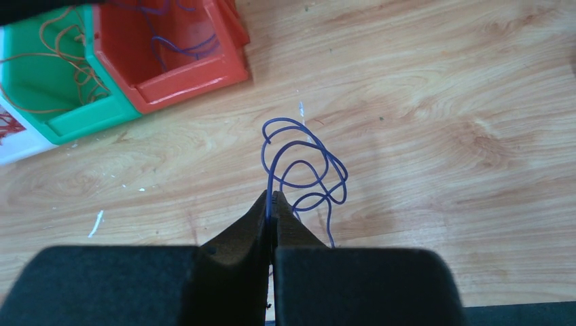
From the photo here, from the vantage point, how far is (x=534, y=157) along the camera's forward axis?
207 mm

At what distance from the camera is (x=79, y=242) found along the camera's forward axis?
1.074 feet

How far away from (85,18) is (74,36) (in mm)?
132

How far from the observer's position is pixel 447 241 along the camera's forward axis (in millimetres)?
215

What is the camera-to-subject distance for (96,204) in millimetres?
329

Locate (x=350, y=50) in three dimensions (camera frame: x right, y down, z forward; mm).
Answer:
(59, -101, 265)

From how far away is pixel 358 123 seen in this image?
9.88 inches

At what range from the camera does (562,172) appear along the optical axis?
201 millimetres

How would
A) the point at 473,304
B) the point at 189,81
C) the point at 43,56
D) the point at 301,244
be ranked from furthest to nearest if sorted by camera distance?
the point at 43,56 → the point at 189,81 → the point at 473,304 → the point at 301,244

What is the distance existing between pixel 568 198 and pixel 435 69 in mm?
129

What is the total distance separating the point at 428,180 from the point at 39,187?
0.44 meters

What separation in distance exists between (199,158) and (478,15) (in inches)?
10.92

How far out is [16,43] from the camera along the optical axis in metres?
0.30

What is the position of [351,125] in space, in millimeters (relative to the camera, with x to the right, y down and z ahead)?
(57, -31, 253)

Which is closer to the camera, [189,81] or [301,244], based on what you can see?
[301,244]

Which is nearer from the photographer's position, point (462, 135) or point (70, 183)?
point (462, 135)

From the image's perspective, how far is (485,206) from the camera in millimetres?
211

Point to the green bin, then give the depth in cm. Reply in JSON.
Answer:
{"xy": [81, 119], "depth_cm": 30.2}
